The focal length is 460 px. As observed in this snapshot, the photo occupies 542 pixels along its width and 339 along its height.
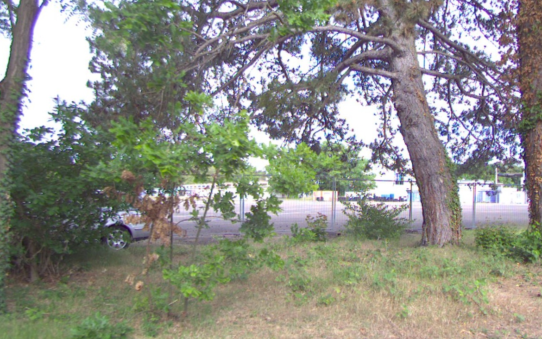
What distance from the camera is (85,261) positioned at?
7.59 m

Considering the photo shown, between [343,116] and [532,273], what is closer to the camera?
[532,273]

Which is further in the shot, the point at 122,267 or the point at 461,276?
the point at 122,267

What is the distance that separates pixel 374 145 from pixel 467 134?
10.1ft

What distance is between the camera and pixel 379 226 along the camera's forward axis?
1430 cm

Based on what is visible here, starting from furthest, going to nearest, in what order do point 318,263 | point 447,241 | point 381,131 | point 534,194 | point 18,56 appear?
point 381,131
point 447,241
point 534,194
point 318,263
point 18,56

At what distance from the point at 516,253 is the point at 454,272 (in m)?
2.26

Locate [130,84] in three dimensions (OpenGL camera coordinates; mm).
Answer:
(-2104, 1235, -7034)

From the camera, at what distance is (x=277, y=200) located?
4.34m

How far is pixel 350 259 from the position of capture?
24.7 feet

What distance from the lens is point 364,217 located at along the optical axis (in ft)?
46.0

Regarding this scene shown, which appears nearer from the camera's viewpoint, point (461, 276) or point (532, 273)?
point (461, 276)

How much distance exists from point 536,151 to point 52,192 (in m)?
8.19

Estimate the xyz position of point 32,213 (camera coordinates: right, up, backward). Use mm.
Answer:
(-3540, -641, -6899)

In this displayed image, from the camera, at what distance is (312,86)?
10.1 meters

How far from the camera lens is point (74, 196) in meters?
6.52

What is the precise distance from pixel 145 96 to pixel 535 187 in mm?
7195

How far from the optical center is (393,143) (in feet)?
49.5

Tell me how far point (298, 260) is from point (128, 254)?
131 inches

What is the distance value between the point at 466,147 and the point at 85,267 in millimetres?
12497

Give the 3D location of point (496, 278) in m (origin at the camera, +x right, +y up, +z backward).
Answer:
(3.30, -1.53, -6.48)

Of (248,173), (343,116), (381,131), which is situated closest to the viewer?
(248,173)

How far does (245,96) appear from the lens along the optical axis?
14547mm
